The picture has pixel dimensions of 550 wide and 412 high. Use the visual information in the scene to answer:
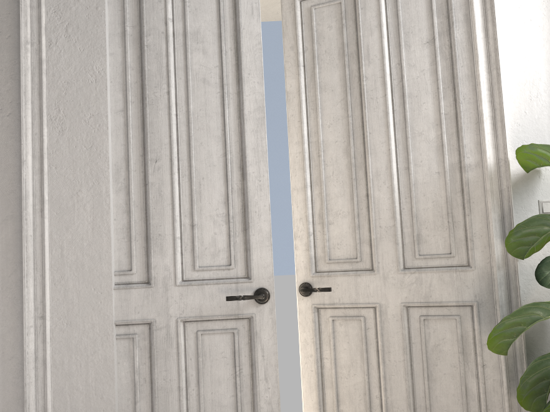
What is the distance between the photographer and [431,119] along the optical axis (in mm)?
2895

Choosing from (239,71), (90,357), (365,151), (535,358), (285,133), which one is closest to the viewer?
(535,358)

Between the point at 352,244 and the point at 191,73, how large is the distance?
4.07 feet

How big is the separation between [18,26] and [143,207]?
113 cm

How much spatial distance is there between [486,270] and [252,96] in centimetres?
145

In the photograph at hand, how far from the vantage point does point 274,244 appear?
145 ft

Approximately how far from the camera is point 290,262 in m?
44.1

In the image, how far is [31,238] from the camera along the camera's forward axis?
2.70 m

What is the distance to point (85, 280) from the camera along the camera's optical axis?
8.86 feet

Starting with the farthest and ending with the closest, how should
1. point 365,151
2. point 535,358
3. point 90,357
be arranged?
point 365,151, point 90,357, point 535,358

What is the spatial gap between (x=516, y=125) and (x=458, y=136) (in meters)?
0.28

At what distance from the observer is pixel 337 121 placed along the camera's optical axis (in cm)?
310

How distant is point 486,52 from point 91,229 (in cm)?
216

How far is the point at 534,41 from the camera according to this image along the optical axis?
281 centimetres

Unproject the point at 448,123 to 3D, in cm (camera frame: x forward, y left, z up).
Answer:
(286, -90, 43)

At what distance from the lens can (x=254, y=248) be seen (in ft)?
8.96

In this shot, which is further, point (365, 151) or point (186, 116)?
point (365, 151)

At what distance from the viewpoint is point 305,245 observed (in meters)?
3.10

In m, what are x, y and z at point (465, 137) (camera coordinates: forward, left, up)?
(2.80, -0.97, 0.35)

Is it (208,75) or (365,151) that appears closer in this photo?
(208,75)

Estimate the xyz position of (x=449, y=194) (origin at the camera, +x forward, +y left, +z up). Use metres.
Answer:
(2.82, -0.89, 0.06)

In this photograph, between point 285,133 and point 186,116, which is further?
point 285,133

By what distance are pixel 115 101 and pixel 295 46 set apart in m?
1.08
